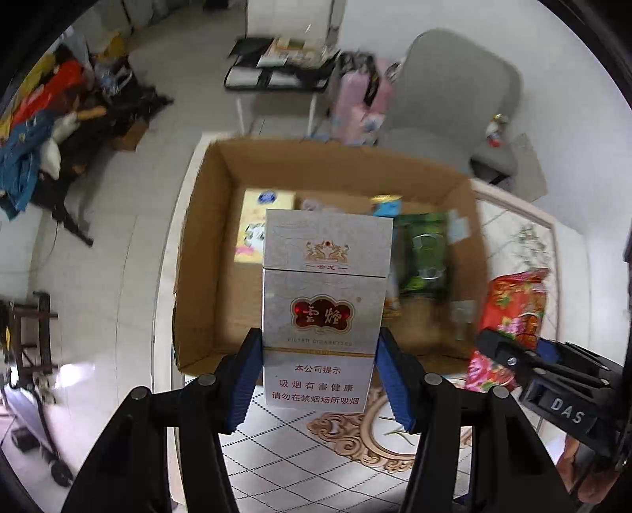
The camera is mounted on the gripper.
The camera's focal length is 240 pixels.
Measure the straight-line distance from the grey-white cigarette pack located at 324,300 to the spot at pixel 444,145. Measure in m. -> 0.943 m.
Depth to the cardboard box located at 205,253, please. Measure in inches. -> 10.2 in.
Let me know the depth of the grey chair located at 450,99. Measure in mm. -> 567 mm.
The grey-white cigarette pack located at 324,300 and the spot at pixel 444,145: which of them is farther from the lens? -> The spot at pixel 444,145.
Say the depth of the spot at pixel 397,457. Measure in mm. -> 287 mm.
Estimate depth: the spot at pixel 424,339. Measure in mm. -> 316 mm.
